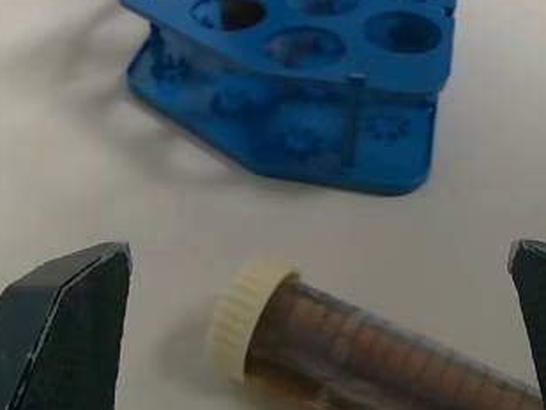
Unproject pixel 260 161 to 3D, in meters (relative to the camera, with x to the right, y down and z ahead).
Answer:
(-0.004, -0.015, 0.251)

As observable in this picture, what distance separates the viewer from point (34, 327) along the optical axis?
7.0 cm

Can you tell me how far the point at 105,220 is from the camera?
0.23m

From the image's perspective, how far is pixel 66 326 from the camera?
2.95 inches

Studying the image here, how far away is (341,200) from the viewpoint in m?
0.24

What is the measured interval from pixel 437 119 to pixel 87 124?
0.14 m

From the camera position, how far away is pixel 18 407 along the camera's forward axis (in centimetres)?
6.2

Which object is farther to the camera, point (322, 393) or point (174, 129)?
point (174, 129)

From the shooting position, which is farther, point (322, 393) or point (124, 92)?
point (124, 92)

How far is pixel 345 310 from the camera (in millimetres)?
182

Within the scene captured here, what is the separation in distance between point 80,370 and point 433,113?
217mm

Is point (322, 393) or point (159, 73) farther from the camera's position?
point (159, 73)

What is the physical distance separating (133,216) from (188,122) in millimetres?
48

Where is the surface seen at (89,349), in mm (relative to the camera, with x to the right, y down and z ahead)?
(-22, 17, 83)

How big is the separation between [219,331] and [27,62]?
179 millimetres

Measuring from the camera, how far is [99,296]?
0.292 ft

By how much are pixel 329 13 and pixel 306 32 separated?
2.8 centimetres

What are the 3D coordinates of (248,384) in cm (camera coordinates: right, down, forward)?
(-0.7, 4.9, 18.8)

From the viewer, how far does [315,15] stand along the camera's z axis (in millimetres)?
274

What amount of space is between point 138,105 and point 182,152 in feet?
0.12

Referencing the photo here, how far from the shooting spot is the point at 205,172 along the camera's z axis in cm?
25.5
